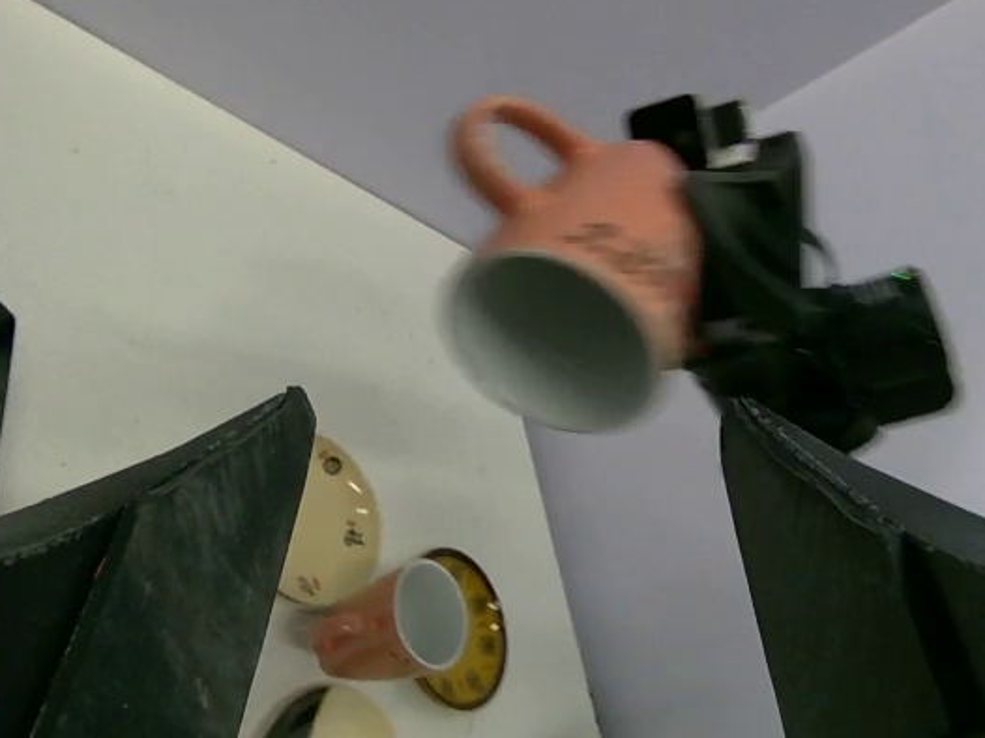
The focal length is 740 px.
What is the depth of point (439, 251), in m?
1.033
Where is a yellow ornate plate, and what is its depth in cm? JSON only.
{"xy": [332, 557], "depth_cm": 63.0}
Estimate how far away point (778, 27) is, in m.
0.876
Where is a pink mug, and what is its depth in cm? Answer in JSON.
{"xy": [570, 308], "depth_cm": 20.2}
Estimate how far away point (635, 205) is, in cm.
21.1
